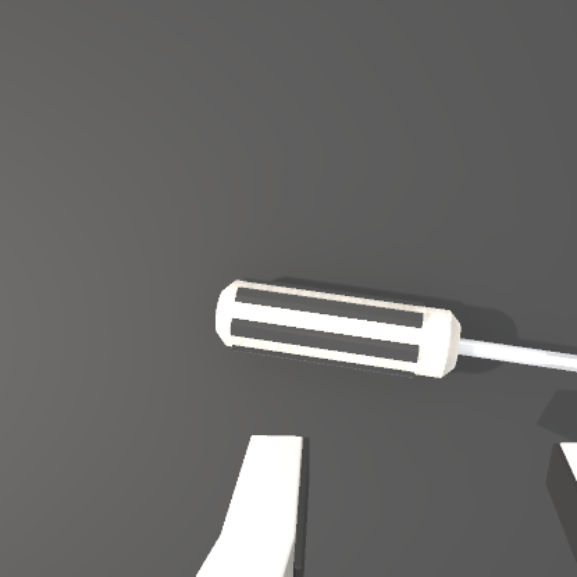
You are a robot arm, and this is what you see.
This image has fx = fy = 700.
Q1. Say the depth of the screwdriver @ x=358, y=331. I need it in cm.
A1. Estimated at 17.6 cm.

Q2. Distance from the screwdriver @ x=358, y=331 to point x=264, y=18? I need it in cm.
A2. My estimate is 9.4 cm.

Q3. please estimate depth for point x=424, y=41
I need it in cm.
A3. About 19.5 cm.

